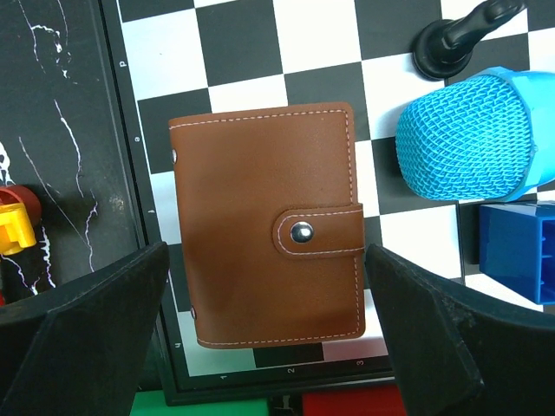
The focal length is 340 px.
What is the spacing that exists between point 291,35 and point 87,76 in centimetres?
11.2

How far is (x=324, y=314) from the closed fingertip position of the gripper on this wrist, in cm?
3.8

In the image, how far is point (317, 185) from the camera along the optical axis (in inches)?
5.59

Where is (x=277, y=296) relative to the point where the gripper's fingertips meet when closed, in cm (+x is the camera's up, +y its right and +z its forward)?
(-2.0, 0.4, 0.0)

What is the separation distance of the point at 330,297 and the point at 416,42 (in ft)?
0.381

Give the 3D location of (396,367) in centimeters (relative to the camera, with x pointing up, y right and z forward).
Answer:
(-5.4, 4.3, 11.6)

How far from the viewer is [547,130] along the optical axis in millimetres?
105

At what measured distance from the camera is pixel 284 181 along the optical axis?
0.143 m

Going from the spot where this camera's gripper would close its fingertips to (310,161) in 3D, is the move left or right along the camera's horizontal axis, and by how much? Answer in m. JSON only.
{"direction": "right", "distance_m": 0.018}

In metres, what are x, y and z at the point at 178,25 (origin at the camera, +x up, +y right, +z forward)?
(0.085, -0.043, 0.154)

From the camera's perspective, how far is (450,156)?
0.372 feet

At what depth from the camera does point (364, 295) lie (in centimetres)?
16.4

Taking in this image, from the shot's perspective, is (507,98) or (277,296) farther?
(277,296)

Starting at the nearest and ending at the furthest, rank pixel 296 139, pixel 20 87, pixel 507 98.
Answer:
1. pixel 507 98
2. pixel 296 139
3. pixel 20 87

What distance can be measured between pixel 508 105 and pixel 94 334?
0.461 ft

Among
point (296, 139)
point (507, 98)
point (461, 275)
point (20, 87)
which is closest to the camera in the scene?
point (507, 98)

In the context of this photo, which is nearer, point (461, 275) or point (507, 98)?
point (507, 98)

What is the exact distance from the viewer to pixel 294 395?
0.193 meters

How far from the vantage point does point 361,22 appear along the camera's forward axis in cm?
14.8

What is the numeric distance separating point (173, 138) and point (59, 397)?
10.3 cm

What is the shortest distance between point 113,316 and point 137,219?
7.8cm

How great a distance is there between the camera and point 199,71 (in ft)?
0.513

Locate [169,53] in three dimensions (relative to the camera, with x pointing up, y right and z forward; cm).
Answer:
(7.3, -4.7, 15.6)

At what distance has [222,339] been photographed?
0.154 m

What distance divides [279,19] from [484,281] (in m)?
0.155

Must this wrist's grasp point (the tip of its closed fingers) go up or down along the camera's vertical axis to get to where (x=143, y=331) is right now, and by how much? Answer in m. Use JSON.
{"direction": "down", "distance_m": 0.025}
